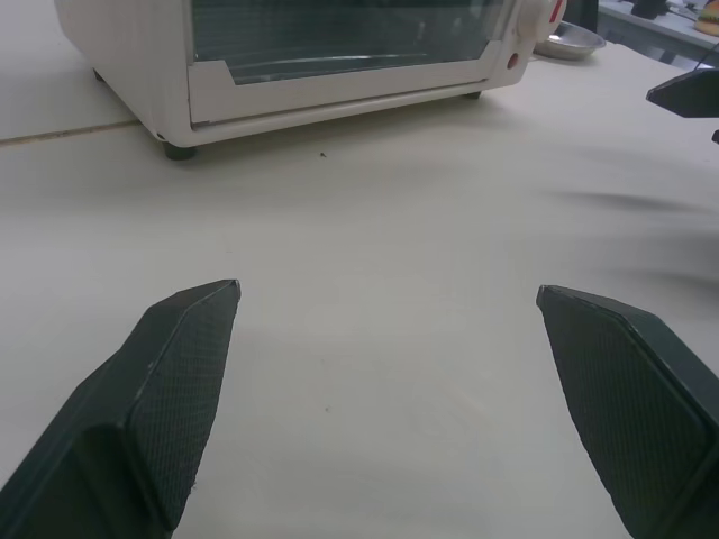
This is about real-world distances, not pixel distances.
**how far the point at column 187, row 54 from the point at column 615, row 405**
approx 22.3 cm

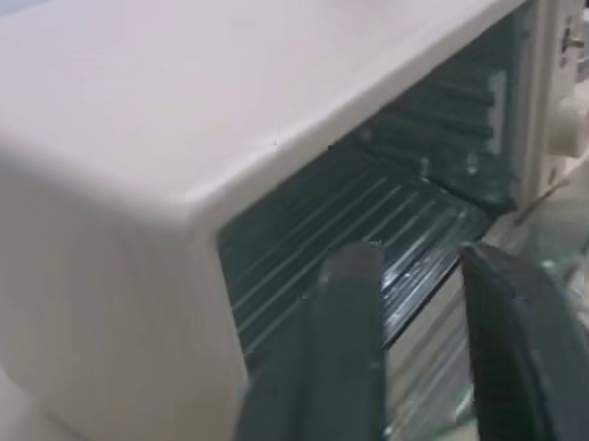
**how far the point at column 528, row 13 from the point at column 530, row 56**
approx 2.3 cm

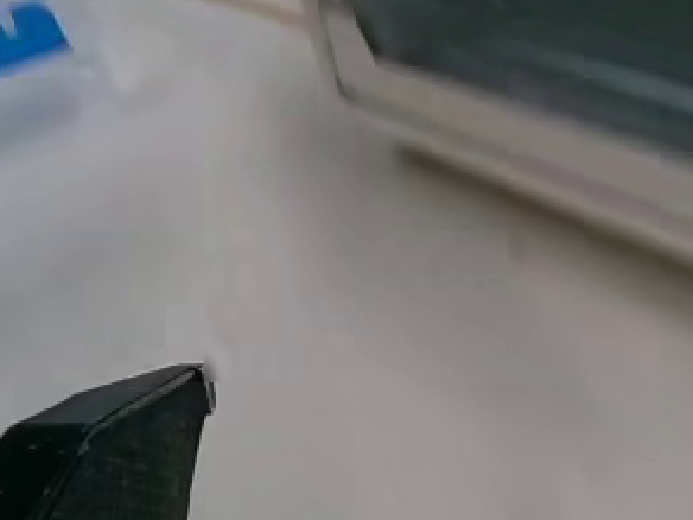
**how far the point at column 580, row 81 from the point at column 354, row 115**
approx 7.9 cm

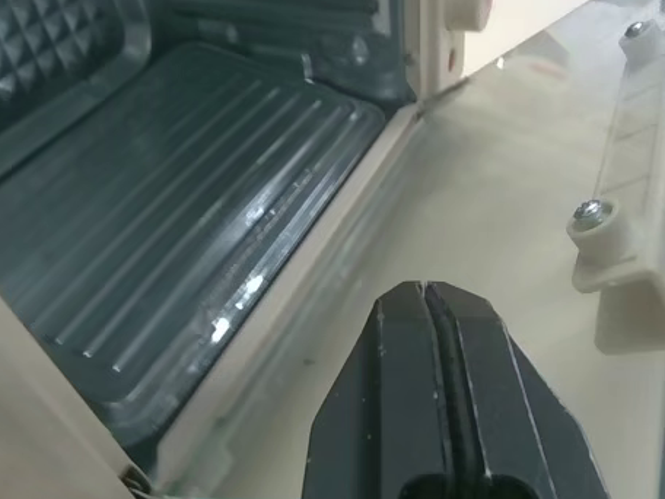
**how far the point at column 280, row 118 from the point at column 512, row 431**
approx 28.2 cm

